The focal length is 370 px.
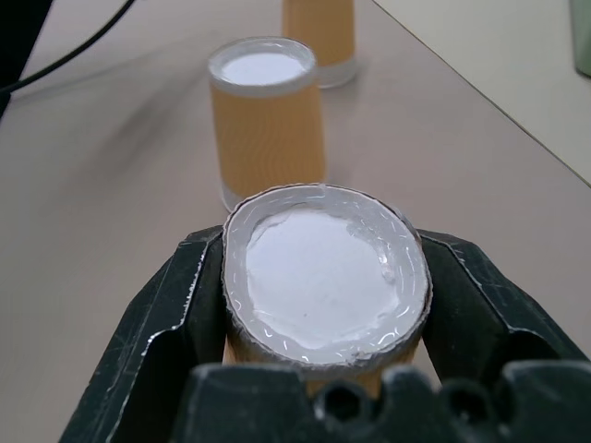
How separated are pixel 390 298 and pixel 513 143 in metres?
0.251

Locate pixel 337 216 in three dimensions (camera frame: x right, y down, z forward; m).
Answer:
(0.012, -0.001, 0.095)

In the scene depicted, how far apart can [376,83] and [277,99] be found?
7.62 inches

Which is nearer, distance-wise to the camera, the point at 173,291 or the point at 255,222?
the point at 173,291

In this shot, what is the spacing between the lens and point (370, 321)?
0.244 feet

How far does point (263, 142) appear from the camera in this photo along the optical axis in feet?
0.594

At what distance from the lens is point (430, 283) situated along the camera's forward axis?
0.078 metres

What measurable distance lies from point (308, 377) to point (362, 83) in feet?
1.024

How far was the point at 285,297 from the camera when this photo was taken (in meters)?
0.079

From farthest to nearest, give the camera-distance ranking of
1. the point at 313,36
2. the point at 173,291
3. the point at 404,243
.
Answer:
the point at 313,36 > the point at 404,243 > the point at 173,291

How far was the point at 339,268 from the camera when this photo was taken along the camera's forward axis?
0.279 ft

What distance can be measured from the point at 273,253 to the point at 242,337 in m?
0.022

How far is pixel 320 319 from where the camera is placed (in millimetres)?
76

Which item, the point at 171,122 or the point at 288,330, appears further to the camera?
the point at 171,122

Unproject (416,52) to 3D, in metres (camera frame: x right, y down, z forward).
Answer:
(0.129, -0.173, 0.369)

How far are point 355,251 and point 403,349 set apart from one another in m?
0.026

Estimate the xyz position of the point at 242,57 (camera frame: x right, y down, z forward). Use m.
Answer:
(-0.024, -0.082, 0.182)

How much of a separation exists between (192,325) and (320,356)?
25mm

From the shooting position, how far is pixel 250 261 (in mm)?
85

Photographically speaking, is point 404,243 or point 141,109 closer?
point 404,243

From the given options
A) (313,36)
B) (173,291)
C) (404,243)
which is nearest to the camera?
(173,291)

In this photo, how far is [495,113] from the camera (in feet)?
0.965

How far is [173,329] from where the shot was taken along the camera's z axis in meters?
0.059
